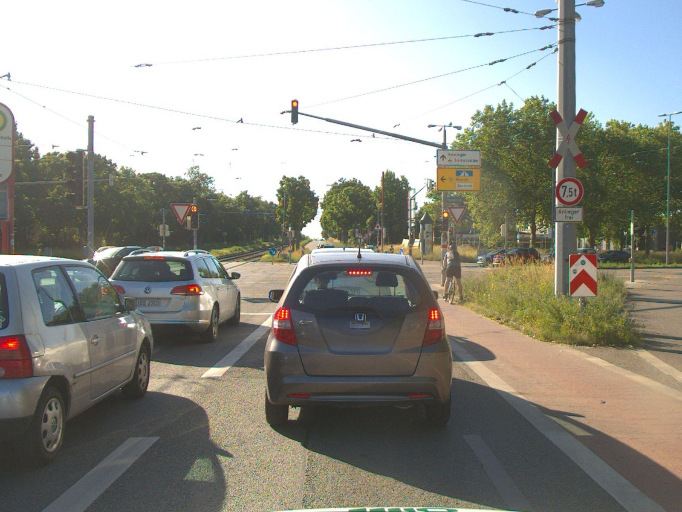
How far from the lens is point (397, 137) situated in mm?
29092

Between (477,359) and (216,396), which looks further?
(477,359)

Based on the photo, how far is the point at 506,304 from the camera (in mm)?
15406

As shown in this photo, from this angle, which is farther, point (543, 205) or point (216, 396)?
point (543, 205)

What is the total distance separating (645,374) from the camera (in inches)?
351

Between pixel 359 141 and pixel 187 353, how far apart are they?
17216 mm

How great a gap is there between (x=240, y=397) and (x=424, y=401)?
8.03ft

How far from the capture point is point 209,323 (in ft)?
37.5

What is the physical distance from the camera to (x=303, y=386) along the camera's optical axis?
577 cm

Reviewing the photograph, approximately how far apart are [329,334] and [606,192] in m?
74.7

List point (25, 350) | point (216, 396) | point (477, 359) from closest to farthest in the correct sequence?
point (25, 350) < point (216, 396) < point (477, 359)

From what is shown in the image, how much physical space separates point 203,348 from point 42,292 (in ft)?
18.3

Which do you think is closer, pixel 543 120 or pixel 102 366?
pixel 102 366

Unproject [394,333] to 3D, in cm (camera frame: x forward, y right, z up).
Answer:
(575, 45, -62)

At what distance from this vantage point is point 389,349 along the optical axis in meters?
5.74

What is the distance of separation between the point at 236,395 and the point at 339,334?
7.16 ft

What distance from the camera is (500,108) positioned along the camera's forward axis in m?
77.7

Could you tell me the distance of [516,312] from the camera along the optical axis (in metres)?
15.0

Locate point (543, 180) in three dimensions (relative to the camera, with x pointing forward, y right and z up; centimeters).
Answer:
(7398, 2203, 784)

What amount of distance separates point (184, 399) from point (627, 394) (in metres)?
4.83

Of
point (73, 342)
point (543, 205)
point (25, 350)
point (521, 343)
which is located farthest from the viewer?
point (543, 205)

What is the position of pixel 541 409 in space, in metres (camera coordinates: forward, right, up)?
(6.80, 2.01, -1.46)

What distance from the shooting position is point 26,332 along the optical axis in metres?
4.80
